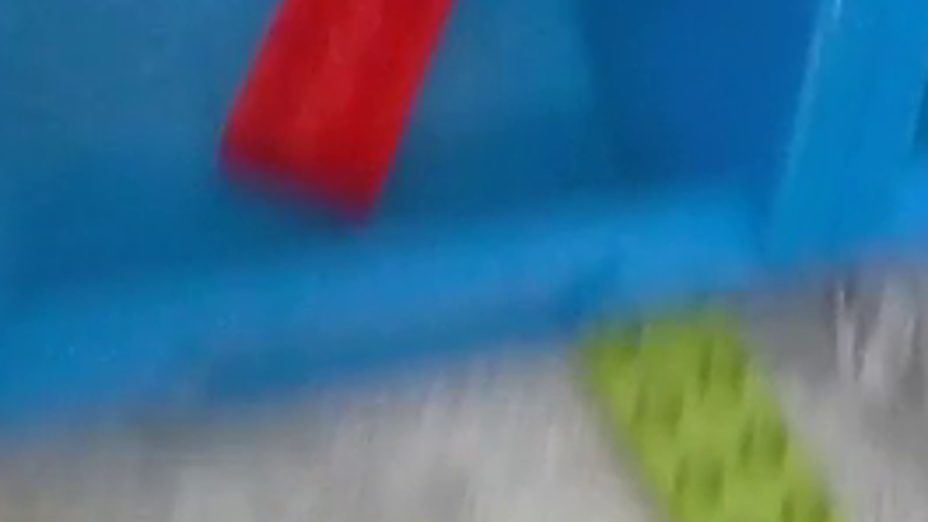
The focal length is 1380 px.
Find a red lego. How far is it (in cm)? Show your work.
Pixel: (320, 120)
Opposite edges: (277, 15), (420, 73)
Span in the image = √((420 − 277)² + (73 − 15)²) = 154 px
Physical span ≈ 3.0 cm
Distance from the camera = focal length × physical span ÷ span in the image = 1380 × 3.0 ÷ 154 = 26.9 cm
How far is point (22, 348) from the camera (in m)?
0.206
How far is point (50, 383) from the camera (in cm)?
20.5
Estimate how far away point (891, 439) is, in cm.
29.5
